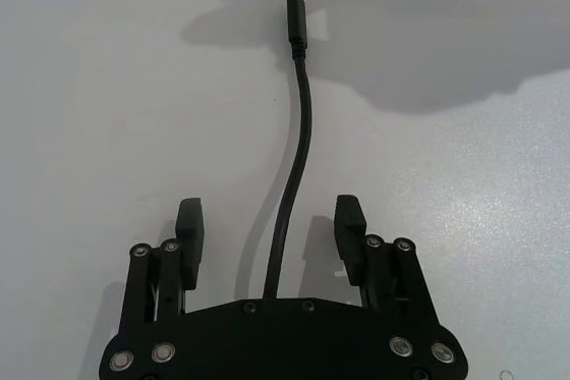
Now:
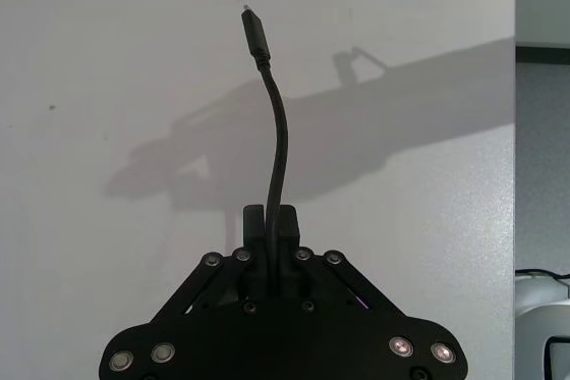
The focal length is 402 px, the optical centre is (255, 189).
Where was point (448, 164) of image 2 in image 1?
[534, 103]
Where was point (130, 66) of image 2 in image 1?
out of view
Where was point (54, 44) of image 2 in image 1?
out of view
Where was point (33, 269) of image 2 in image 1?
out of view
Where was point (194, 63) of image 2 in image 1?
out of view
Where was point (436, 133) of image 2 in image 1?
[524, 65]
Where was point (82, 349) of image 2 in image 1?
[40, 251]
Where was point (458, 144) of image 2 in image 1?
[549, 82]
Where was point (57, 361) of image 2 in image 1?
[4, 260]
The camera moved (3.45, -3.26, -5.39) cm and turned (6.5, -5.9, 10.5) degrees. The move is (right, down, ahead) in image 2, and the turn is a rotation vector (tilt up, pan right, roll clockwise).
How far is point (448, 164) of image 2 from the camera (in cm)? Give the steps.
Match in image 1: (534, 103)
Lens distortion: small
With the camera's turn undone = (534, 103) rotated by (-6.5, 5.9, -10.5) degrees = (574, 89)
Shift in x = 574 - 448 = 126 px
Pixels from centre = 574 - 255 = 319 px
Depth = (focal length * move right - pixels from centre * move ahead) / shift = (402 * 3.45 - 319 * (-5.39)) / 126 = (1386.9 - (-1719.41)) / 126 = 3106.31 / 126 = 24.7 cm
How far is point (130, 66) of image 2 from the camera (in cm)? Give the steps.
Match in image 1: out of view, so can't triangulate
Depth ≈ 35.1 cm
